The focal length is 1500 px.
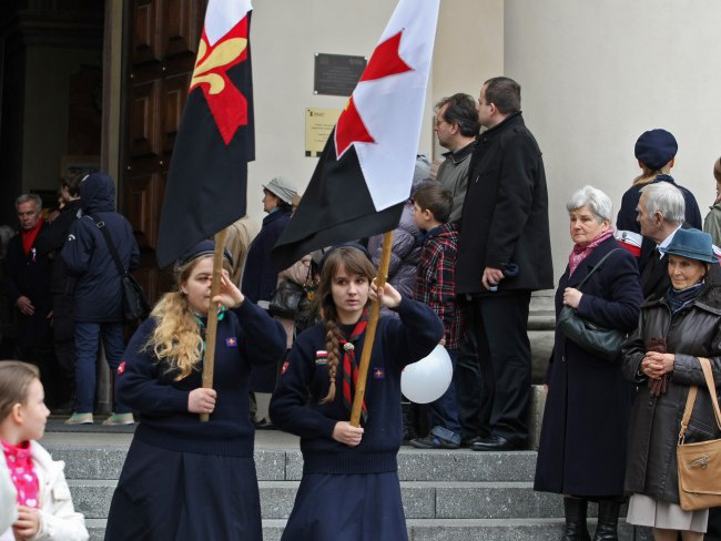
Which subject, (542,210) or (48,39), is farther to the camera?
(48,39)

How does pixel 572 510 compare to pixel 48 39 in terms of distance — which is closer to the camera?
pixel 572 510

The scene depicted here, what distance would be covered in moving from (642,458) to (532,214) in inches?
84.3

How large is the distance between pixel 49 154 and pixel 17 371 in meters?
13.6

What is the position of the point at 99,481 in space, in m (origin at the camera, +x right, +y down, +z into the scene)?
(-1.46, 1.18, 8.41)

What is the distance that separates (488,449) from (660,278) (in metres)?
1.62

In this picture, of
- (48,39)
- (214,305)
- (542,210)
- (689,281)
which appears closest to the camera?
(214,305)

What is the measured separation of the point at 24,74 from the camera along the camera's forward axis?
17844mm

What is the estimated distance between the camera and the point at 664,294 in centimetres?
738

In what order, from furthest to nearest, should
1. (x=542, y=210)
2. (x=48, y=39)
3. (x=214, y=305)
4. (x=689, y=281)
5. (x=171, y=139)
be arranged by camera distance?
1. (x=48, y=39)
2. (x=171, y=139)
3. (x=542, y=210)
4. (x=689, y=281)
5. (x=214, y=305)

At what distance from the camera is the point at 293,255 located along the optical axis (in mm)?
5832

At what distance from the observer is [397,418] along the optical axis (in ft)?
19.9

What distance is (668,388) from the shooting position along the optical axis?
713 cm

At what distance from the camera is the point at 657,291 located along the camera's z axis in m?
7.70

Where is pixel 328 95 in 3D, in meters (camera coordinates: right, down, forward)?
(-0.24, -1.35, 11.59)

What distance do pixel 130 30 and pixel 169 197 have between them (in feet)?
21.0

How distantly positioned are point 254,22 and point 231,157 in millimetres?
5772

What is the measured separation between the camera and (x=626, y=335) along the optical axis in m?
7.68

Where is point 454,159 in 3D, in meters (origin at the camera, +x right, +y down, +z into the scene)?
(0.60, -0.71, 9.58)

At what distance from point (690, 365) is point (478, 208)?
2203 mm

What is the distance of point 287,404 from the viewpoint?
19.8ft

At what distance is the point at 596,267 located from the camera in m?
7.75

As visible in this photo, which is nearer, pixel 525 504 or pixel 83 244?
pixel 525 504
